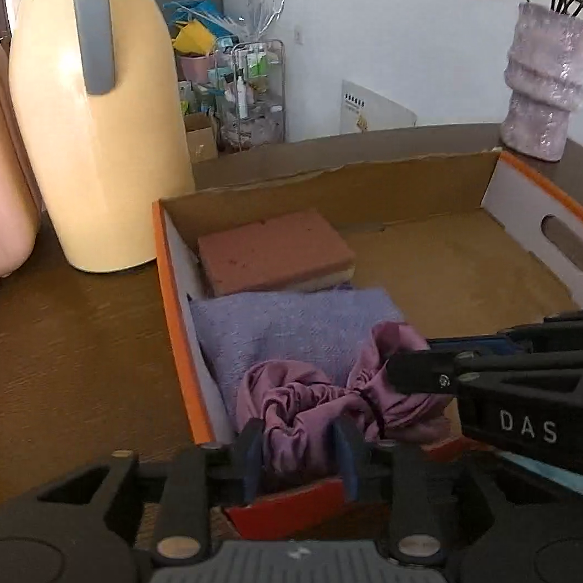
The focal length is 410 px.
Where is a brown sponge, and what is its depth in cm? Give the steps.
Location: (273, 249)
Opposite edges: (205, 273), (345, 243)
Apparent size = sqrt((345 - 205)^2 + (273 - 243)^2) = 143 px
Physical size ≈ 10.4 cm
Depth = focal length * physical size / apparent size = 410 * 10.4 / 143 = 29.8 cm
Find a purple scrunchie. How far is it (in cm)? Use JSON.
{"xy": [331, 398], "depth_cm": 16.7}
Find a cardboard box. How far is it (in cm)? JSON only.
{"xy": [578, 245], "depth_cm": 29.5}
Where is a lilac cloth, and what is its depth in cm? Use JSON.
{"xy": [293, 326], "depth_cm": 23.1}
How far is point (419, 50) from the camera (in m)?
0.948
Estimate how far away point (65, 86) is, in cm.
20.9
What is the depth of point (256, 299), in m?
0.244
